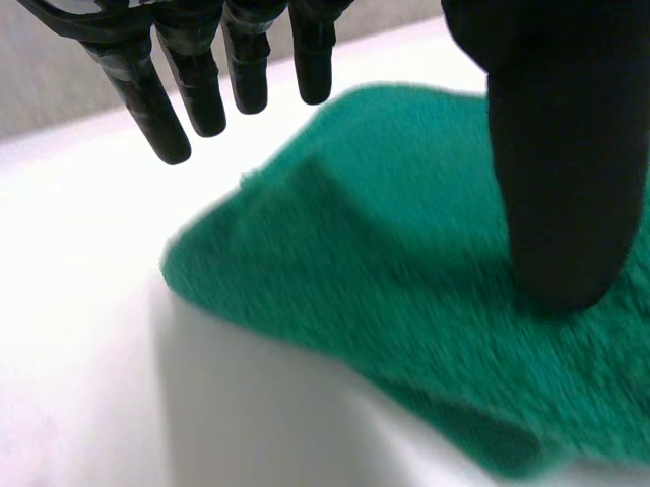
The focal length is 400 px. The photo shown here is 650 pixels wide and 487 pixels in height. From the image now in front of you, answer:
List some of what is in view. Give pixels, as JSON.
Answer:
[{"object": "towel", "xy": [406, 264]}]

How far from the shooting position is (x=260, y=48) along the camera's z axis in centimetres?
24.1

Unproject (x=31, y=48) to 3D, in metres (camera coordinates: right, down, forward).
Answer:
(-0.396, -0.268, 0.533)

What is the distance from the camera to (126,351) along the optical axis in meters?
0.247

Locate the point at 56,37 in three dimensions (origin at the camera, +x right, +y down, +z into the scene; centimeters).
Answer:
(-36.7, -28.6, 53.8)

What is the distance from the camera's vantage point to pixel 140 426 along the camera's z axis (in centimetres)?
21.6

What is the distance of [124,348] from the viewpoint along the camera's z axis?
24.9cm

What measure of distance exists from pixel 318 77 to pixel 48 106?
52.6 cm

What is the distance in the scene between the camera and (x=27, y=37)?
526 mm

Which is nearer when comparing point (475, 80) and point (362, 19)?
point (475, 80)

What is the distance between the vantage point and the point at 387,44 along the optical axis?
0.657 meters

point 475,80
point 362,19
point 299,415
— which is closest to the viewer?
point 299,415

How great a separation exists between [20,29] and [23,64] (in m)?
0.042

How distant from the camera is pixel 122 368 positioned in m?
0.239

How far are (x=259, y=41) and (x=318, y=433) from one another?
22.9 centimetres

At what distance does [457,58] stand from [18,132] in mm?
642

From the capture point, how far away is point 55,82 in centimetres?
56.1
